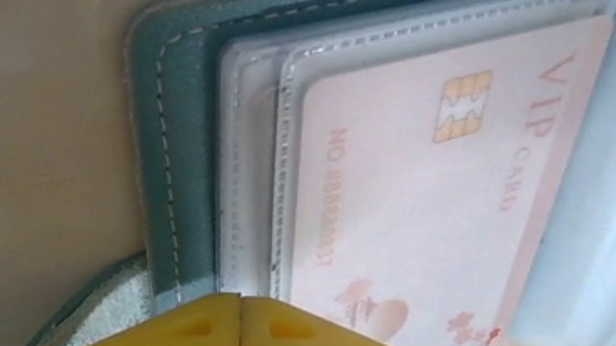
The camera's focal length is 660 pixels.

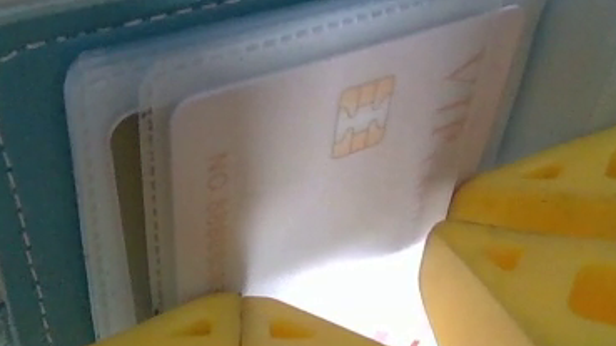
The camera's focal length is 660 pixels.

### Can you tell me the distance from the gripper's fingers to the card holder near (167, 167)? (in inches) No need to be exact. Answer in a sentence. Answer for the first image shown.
It's 1 in.

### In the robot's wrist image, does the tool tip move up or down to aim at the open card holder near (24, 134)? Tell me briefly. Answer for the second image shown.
Should be up.

